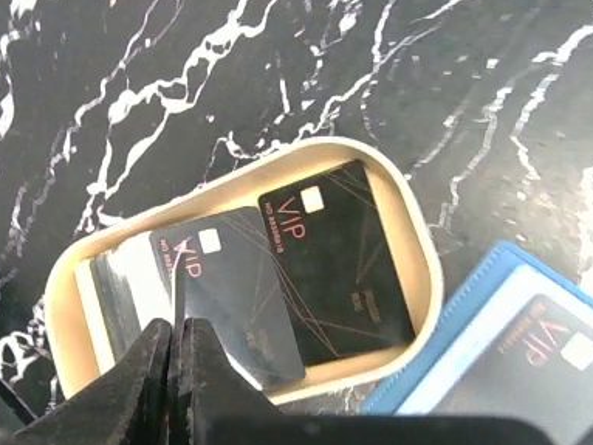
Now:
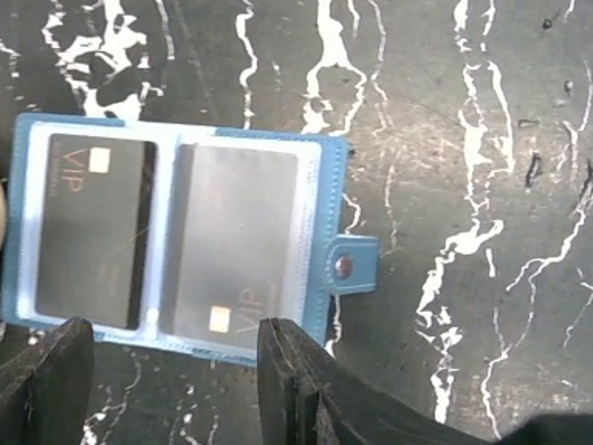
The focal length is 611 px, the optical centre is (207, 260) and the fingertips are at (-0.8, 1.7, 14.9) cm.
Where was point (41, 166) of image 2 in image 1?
[504, 314]
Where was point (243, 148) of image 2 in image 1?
out of view
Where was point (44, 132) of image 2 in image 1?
[528, 282]
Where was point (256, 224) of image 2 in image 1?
out of view
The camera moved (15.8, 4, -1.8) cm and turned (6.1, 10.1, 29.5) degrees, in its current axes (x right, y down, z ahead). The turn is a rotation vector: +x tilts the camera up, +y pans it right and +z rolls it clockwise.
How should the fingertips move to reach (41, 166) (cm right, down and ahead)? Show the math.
In image 1: (504, 314)
Lens distortion: small
With the camera's turn undone = (504, 314) rotated by (-6.1, -10.1, -29.5) degrees = (390, 253)
Parallax in x = 390 - 41 = 349 px
Pixels from centre = 390 - 207 = 183 px
Depth = (focal length × move right - pixels from centre × move ahead) / parallax = (611 × 15.8 - 183 × (-1.8)) / 349 = (9653.8 - (-329.4)) / 349 = 9983.2 / 349 = 28.6 cm
Right of the camera = (x - centre x) × depth / focal length = (41 - 207) × 28.6 / 611 = -7.8 cm
Down from the camera = (y - centre y) × depth / focal length = (166 - 260) × 28.6 / 611 = -4.4 cm
From the fingertips = (right, down, depth) - fingertips = (-7.8, -4.4, 28.6) - (-0.8, 1.7, 14.9) = (-7.0, -6.1, 13.7) cm
Between the fingers? no
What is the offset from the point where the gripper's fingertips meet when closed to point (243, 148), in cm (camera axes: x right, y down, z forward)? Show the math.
In image 1: out of view, so can't triangulate
Estimated depth ≈ 26.2 cm
Right of the camera = (x - centre x) × depth / focal length = (243 - 207) × 26.2 / 611 = 1.5 cm
Down from the camera = (y - centre y) × depth / focal length = (148 - 260) × 26.2 / 611 = -4.8 cm
From the fingertips = (right, down, depth) - fingertips = (1.5, -4.8, 26.2) - (-0.8, 1.7, 14.9) = (2.3, -6.5, 11.3) cm
Between the fingers? no
